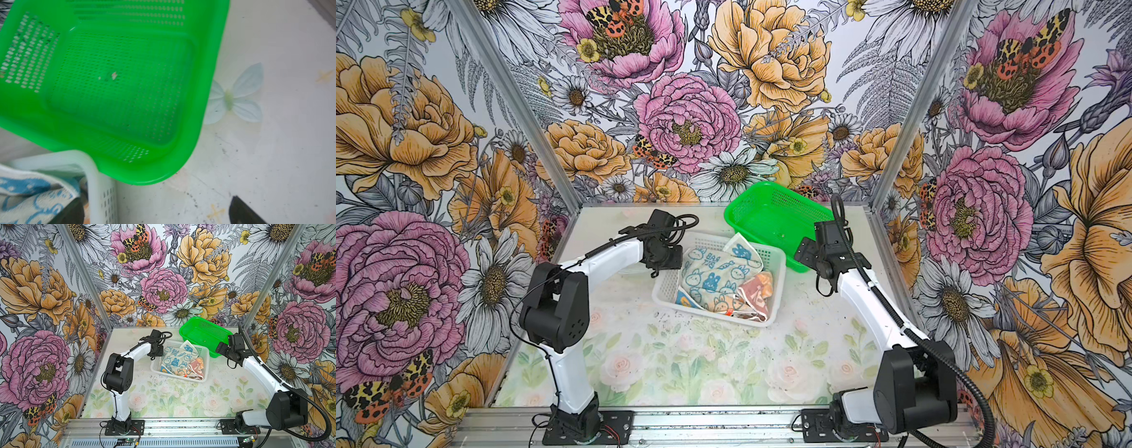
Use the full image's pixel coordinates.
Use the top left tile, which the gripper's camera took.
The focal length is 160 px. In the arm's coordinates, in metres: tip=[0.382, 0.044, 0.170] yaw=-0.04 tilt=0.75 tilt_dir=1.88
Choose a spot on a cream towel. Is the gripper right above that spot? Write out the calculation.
Cream towel: pixel (4, 213)
Where the gripper would land: (187, 173)
Offset right in the image ≈ -0.256 m
Offset up in the image ≈ -0.048 m
Image right, in the arm's axes = (cos(yaw), sin(yaw)) = (cos(-0.04), sin(-0.04)) = (0.999, -0.040)
Image up, in the arm's axes = (-sin(yaw), cos(yaw)) = (0.040, 0.999)
Move = offset right × image right + offset up × image up = -0.256 × (0.999, -0.040) + (-0.048) × (0.040, 0.999) = (-0.258, -0.038) m
Target = tip + move = (0.382, 0.044) + (-0.258, -0.038) = (0.124, 0.006) m
Length of the move = √((-0.258)² + (-0.038)²) = 0.261 m
Lined up (within 0.02 m)? 0.261 ≥ 0.02, so no
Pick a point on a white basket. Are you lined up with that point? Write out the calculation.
White basket: pixel (96, 186)
Where the gripper would land: (187, 173)
Offset right in the image ≈ -0.086 m
Offset up in the image ≈ -0.003 m
Image right, in the arm's axes = (cos(yaw), sin(yaw)) = (cos(-0.04), sin(-0.04)) = (0.999, -0.040)
Image up, in the arm's axes = (-sin(yaw), cos(yaw)) = (0.040, 0.999)
Move = offset right × image right + offset up × image up = -0.086 × (0.999, -0.040) + (-0.003) × (0.040, 0.999) = (-0.086, 0.000) m
Target = tip + move = (0.382, 0.044) + (-0.086, 0.000) = (0.296, 0.044) m
Length of the move = √((-0.086)² + 0.000²) = 0.086 m
Lined up (within 0.02 m)? 0.086 ≥ 0.02, so no
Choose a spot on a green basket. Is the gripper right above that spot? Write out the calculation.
Green basket: pixel (105, 73)
Where the gripper would land: (187, 173)
Offset right in the image ≈ -0.155 m
Offset up in the image ≈ 0.176 m
Image right, in the arm's axes = (cos(yaw), sin(yaw)) = (cos(-0.04), sin(-0.04)) = (0.999, -0.040)
Image up, in the arm's axes = (-sin(yaw), cos(yaw)) = (0.040, 0.999)
Move = offset right × image right + offset up × image up = -0.155 × (0.999, -0.040) + 0.176 × (0.040, 0.999) = (-0.148, 0.182) m
Target = tip + move = (0.382, 0.044) + (-0.148, 0.182) = (0.234, 0.226) m
Length of the move = √((-0.148)² + 0.182²) = 0.235 m
Lined up (within 0.02 m)? 0.235 ≥ 0.02, so no
